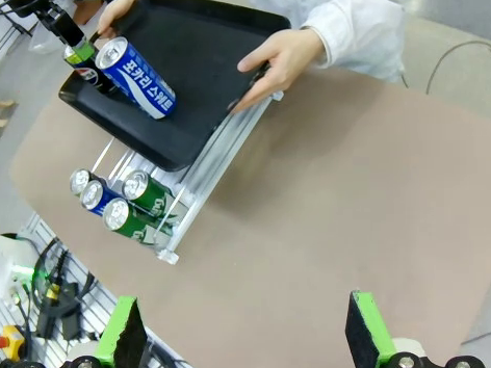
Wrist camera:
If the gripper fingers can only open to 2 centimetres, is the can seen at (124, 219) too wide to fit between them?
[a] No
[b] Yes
b
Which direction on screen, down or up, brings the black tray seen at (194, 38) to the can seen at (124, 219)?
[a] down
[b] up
a
